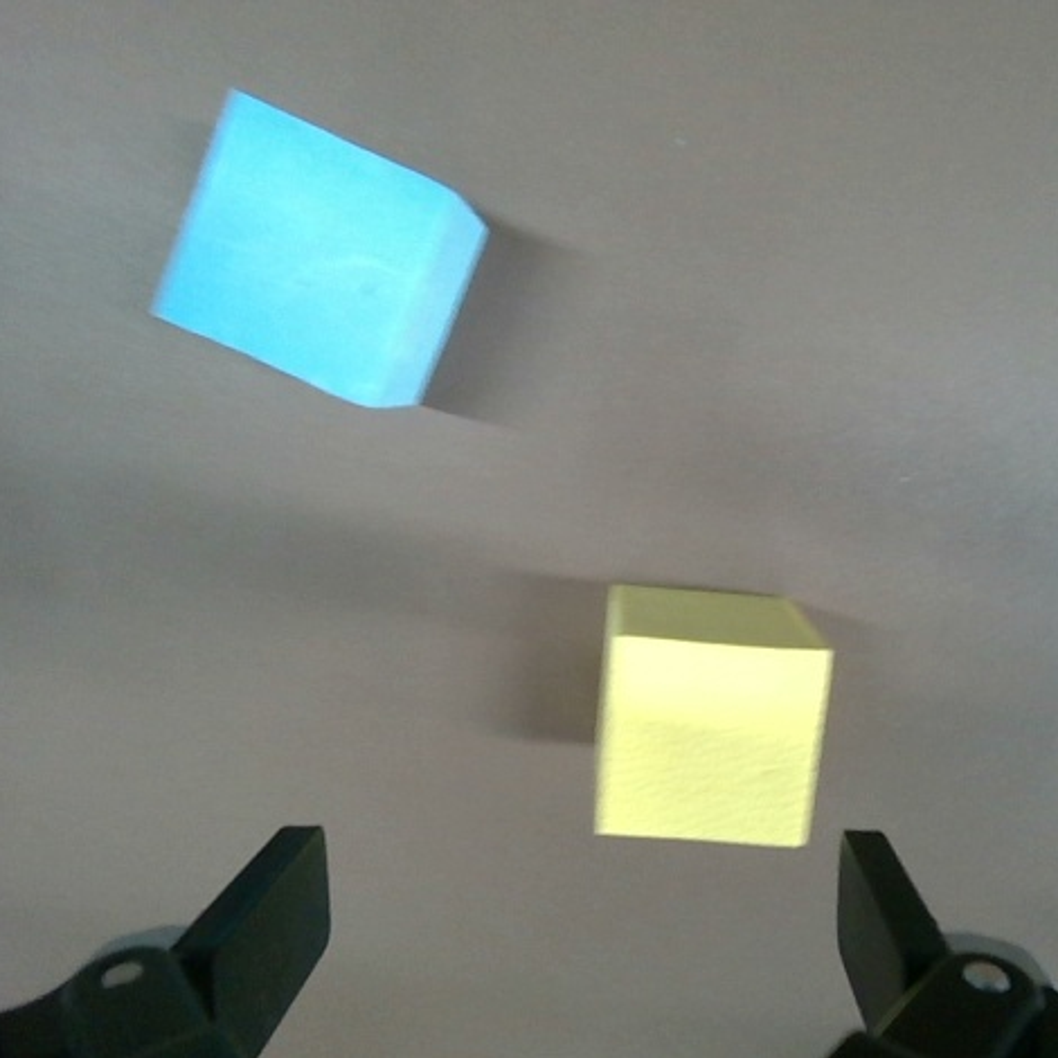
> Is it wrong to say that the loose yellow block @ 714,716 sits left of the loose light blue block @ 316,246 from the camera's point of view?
yes
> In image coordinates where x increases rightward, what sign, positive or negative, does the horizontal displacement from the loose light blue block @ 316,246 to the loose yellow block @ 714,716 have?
positive
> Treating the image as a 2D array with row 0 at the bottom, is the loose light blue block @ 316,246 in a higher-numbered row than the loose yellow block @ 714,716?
yes
